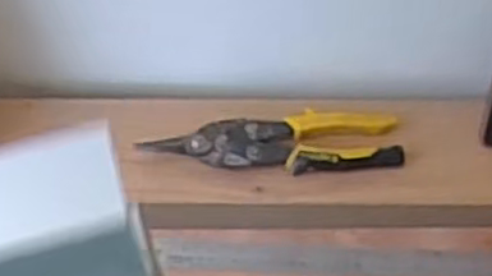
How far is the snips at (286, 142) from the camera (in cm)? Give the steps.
Edge pixels: (134, 146), (393, 129)
Physical size ≈ 24.1 cm
Size in the image = √((393 − 134)² + (146 − 129)²) = 260 px
Focal length ≈ 890 px
Depth = focal length × physical size / size in the image = 890 × 24.1 / 260 = 82.5 cm
